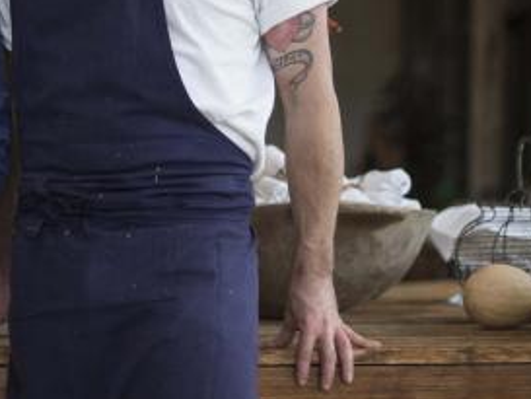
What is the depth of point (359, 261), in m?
2.545
